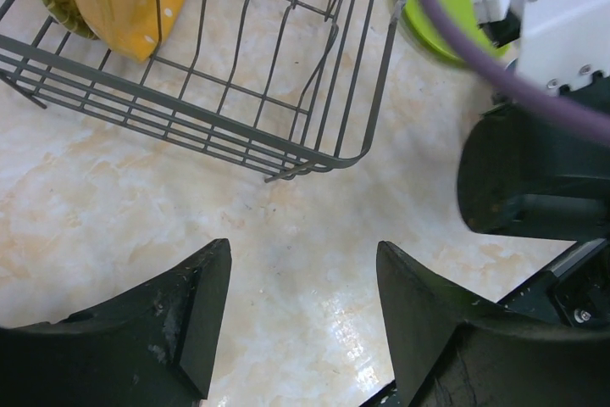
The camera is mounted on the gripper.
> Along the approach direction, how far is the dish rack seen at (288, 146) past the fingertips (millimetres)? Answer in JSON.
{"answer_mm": 68}
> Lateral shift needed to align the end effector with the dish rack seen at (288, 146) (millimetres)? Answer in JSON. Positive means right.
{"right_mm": -7}
